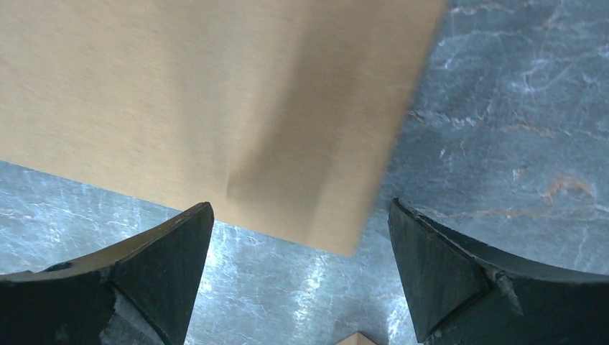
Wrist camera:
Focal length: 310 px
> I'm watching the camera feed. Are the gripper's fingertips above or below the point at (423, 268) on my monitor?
above
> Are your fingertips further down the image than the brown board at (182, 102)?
yes
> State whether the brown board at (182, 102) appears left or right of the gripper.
left
